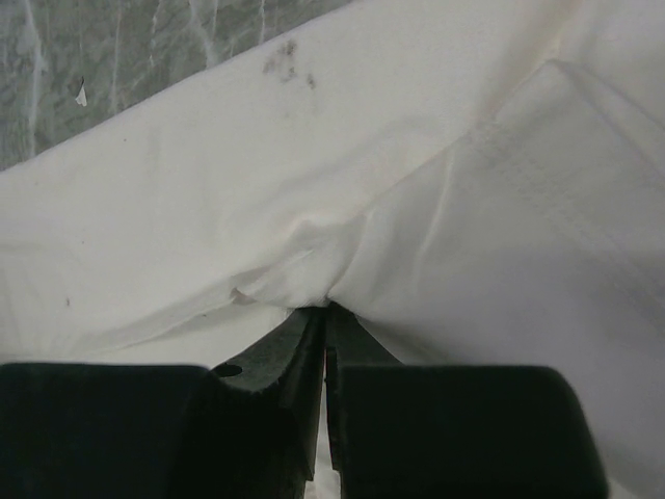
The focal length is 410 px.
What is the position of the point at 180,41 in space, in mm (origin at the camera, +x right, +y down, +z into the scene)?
(-68, -87, 171)

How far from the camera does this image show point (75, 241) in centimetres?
23.1

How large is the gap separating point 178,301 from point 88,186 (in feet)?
0.27

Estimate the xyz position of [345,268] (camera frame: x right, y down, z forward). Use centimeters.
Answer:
(0.2, 0.7, 14.3)

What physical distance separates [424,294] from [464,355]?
0.082 feet

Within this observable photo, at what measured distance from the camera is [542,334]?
0.12 meters

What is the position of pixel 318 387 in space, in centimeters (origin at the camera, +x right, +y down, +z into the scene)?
(-0.6, 3.8, 11.1)

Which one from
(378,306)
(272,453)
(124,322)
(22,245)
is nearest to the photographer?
(272,453)

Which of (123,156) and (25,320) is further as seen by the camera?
(25,320)

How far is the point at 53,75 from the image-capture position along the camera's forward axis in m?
0.22

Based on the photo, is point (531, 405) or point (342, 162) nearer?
point (531, 405)

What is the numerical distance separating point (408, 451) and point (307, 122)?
0.438 ft

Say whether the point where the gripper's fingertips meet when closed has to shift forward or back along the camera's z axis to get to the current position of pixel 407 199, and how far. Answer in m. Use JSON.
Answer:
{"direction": "back", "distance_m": 0.019}

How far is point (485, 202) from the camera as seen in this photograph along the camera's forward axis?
4.58 inches

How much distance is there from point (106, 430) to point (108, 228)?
8.29 inches

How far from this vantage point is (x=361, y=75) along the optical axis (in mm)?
135

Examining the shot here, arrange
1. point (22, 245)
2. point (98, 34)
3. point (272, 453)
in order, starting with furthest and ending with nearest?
point (22, 245) → point (98, 34) → point (272, 453)

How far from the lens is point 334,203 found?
149 millimetres

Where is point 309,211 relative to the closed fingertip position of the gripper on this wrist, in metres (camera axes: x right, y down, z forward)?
(-0.007, -0.032, 0.004)

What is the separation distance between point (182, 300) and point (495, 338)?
0.14m

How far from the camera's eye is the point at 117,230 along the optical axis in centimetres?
20.9

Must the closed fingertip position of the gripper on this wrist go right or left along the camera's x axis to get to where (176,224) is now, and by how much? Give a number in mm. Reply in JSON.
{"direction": "left", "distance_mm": 70}

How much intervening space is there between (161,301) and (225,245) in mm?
57

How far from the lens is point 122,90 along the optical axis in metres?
0.19

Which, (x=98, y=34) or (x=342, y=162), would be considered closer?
(x=342, y=162)

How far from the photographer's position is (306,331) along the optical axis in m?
0.11

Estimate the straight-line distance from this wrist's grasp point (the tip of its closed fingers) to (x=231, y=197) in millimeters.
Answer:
60
